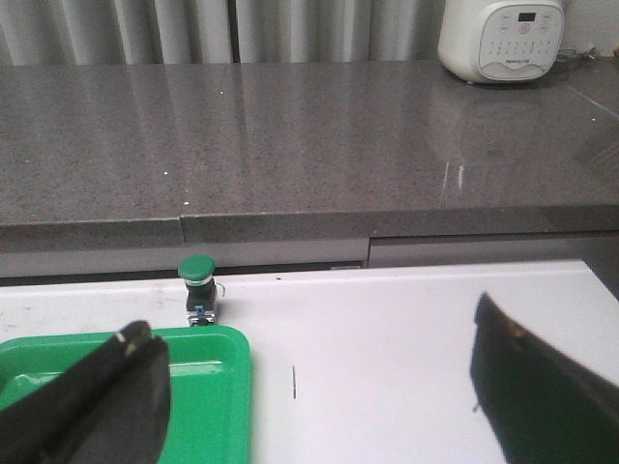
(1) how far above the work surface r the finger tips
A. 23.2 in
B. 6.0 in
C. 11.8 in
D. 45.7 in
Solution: C
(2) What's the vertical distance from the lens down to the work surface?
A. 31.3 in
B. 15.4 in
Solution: B
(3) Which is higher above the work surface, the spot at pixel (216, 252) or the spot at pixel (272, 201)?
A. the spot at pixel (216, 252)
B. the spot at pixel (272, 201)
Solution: B
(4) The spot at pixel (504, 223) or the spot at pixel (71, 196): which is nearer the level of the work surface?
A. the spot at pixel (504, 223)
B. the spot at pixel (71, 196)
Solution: A
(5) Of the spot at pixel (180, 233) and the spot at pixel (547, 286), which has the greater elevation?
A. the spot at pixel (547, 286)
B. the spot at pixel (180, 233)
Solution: B
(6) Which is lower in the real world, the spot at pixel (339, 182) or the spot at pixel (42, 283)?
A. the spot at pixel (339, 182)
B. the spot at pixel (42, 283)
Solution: B
